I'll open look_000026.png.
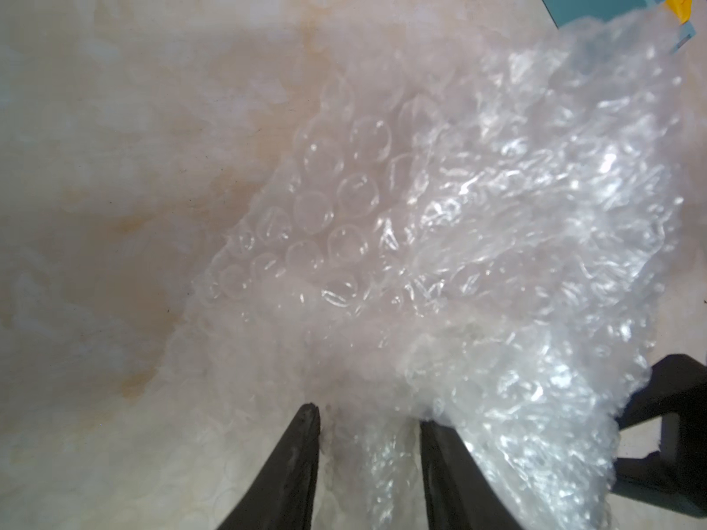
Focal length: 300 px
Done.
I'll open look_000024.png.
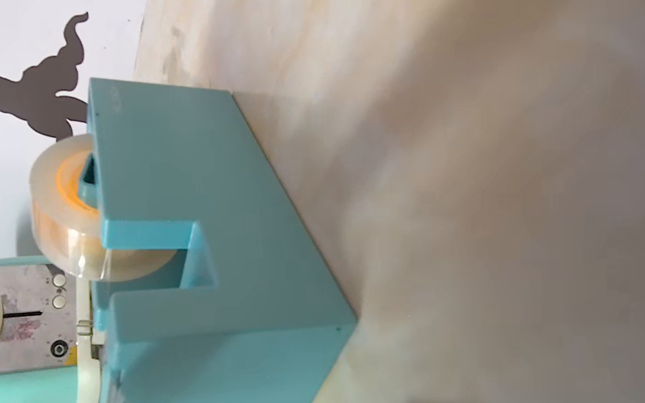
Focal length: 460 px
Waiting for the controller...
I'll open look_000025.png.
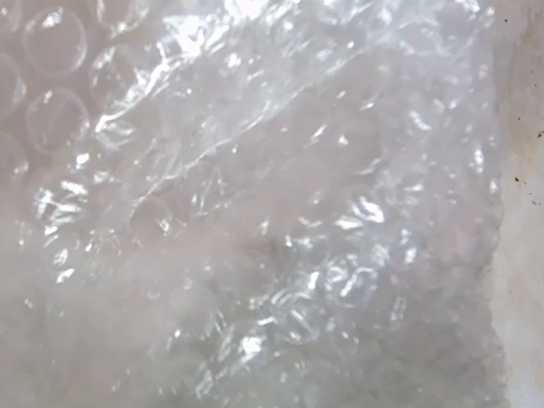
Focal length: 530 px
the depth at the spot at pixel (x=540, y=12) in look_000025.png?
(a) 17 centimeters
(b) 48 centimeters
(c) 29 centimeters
b
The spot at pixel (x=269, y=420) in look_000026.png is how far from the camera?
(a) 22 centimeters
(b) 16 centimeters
b
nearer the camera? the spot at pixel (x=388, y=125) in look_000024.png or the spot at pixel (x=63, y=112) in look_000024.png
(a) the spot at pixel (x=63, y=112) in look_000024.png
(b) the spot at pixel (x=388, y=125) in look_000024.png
b
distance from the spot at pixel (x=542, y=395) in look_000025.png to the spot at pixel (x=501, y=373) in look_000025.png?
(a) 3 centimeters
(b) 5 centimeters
b
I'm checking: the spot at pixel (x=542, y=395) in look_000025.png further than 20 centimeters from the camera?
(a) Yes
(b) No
a
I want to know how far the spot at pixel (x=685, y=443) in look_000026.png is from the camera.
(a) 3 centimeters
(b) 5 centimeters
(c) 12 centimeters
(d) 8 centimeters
c
